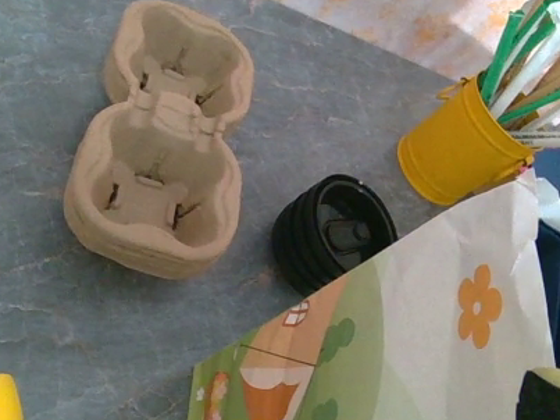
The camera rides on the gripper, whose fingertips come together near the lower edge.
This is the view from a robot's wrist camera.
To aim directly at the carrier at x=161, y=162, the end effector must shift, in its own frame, down.
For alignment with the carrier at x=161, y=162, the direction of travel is left.
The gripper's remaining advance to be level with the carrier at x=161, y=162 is 28.1 cm.
